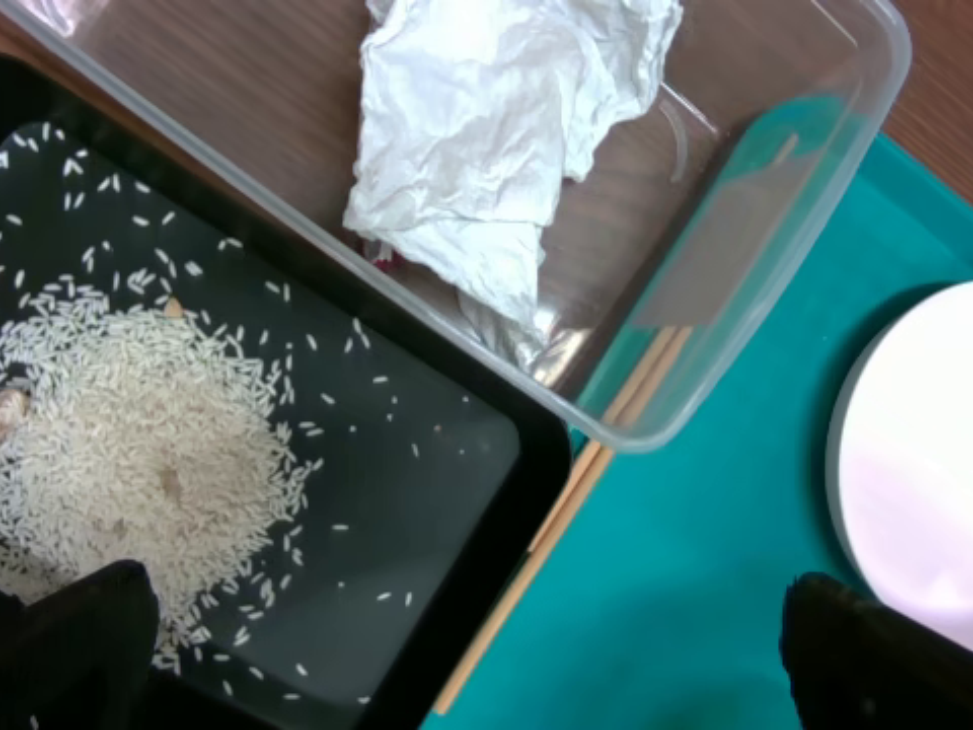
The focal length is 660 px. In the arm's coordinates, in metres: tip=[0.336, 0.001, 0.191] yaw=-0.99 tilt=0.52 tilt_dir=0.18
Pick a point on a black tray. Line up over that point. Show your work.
Black tray: pixel (440, 514)
Spot straight below the gripper: (375, 450)
Gap right in the picture ≈ 0.029 m
Gap up in the picture ≈ -0.029 m
Picture right, in the arm's axes = (cos(yaw), sin(yaw)) = (cos(-0.99), sin(-0.99)) = (0.549, -0.836)
Picture up, in the arm's axes = (-sin(yaw), cos(yaw)) = (0.836, 0.549)
Move = gap right × picture right + gap up × picture up = 0.029 × (0.549, -0.836) + (-0.029) × (0.836, 0.549) = (-0.008, -0.040) m
Goal = tip + move = (0.336, 0.001) + (-0.008, -0.040) = (0.328, -0.039) m
Distance to move = √((-0.008)² + (-0.040)²) = 0.041 m
Lined up already (within 0.02 m)? 0.041 ≥ 0.02, so no
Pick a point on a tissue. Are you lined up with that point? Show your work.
Tissue: pixel (503, 80)
Spot straight below the gripper: (375, 450)
Gap right in the picture ≈ 0.043 m
Gap up in the picture ≈ 0.145 m
Picture right, in the arm's axes = (cos(yaw), sin(yaw)) = (cos(-0.99), sin(-0.99)) = (0.549, -0.836)
Picture up, in the arm's axes = (-sin(yaw), cos(yaw)) = (0.836, 0.549)
Move = gap right × picture right + gap up × picture up = 0.043 × (0.549, -0.836) + 0.145 × (0.836, 0.549) = (0.145, 0.044) m
Goal = tip + move = (0.336, 0.001) + (0.145, 0.044) = (0.481, 0.045) m
Distance to move = √(0.145² + 0.044²) = 0.152 m
Lined up (within 0.02 m)? 0.152 ≥ 0.02, so no
